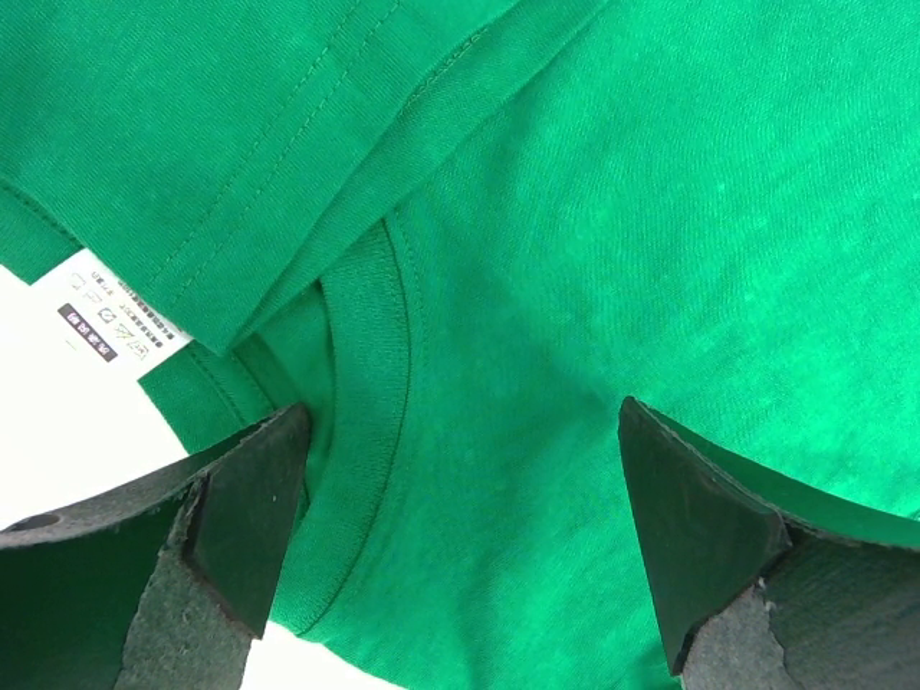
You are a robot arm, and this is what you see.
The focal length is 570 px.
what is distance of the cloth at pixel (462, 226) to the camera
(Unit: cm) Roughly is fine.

14 cm

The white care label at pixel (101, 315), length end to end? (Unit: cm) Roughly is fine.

3 cm

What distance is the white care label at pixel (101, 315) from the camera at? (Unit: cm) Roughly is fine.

14 cm

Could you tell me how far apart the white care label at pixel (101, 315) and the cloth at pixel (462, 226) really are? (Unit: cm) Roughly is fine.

9 cm

